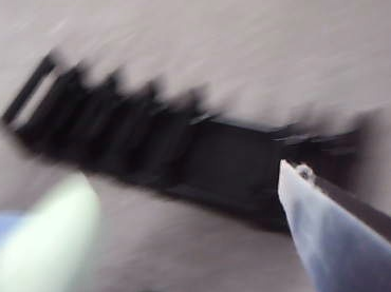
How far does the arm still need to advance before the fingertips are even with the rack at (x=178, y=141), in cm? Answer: Something like 36 centimetres.
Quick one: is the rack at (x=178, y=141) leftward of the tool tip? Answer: no
